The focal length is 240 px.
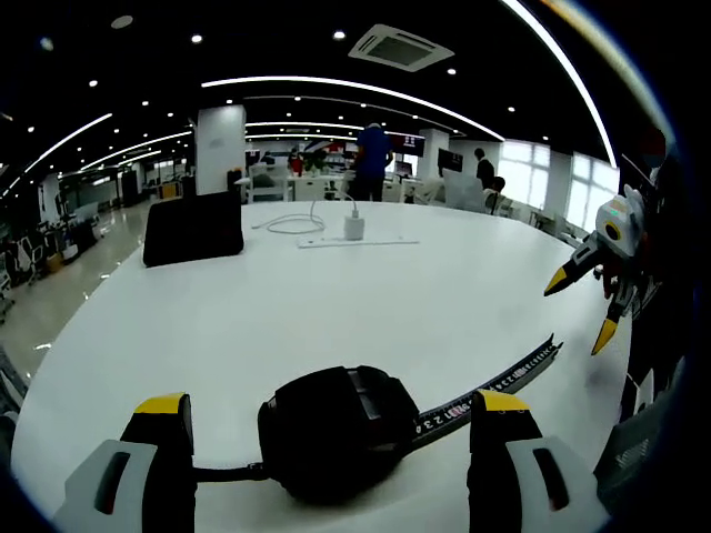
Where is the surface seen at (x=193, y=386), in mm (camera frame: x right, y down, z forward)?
(-133, 95, 167)

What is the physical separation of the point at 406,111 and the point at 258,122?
353.2cm

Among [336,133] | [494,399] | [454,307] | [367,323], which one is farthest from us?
[336,133]

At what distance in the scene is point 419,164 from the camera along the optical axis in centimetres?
553.5

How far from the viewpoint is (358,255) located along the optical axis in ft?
1.483

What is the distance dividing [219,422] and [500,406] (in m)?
0.187

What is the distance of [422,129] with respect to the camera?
5365 mm

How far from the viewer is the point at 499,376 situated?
0.598 feet

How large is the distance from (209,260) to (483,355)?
471mm

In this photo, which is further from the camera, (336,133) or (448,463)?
(336,133)

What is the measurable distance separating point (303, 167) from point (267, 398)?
13.145 ft

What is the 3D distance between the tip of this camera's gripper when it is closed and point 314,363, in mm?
102

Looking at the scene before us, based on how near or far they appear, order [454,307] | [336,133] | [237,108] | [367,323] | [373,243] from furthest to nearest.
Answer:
[336,133] > [237,108] > [373,243] > [454,307] > [367,323]

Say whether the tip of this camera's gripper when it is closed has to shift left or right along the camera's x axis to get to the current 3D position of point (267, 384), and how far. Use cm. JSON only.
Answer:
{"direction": "left", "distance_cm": 6.9}

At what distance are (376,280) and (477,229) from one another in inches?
26.75

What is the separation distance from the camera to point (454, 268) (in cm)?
43.3

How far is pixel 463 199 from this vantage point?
1426 millimetres

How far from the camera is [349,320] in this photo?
10.80 inches

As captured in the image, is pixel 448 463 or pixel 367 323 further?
pixel 367 323

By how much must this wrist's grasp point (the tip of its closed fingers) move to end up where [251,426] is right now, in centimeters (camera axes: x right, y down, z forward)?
(-7.2, 5.3, 3.0)

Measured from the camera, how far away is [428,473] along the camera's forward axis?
4.57 inches

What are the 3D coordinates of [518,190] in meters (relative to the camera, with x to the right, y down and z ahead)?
(4.240, -2.182, 4.211)

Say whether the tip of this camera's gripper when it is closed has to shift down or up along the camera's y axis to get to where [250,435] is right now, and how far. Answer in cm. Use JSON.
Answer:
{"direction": "down", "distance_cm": 5.6}

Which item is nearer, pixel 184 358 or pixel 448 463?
pixel 448 463

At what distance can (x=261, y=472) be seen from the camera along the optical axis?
11.1 centimetres

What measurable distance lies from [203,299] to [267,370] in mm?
164

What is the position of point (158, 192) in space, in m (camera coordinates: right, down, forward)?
(-4.588, -2.209, 4.282)
